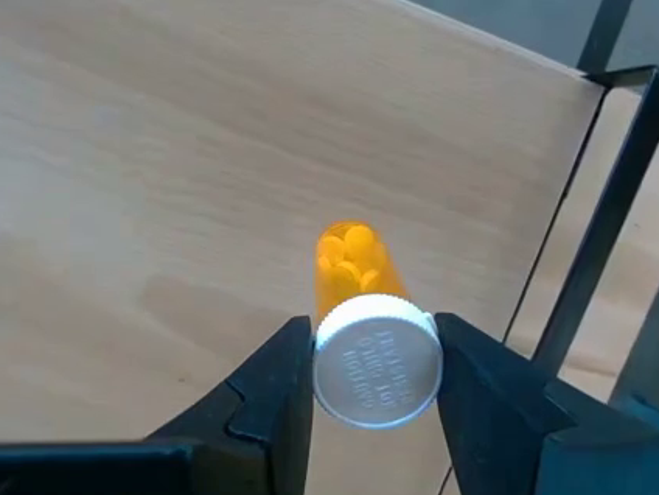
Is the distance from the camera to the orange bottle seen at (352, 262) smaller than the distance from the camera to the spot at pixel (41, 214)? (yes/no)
yes
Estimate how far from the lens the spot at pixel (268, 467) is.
Roughly 0.056 m.
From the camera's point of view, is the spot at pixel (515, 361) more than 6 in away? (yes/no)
no
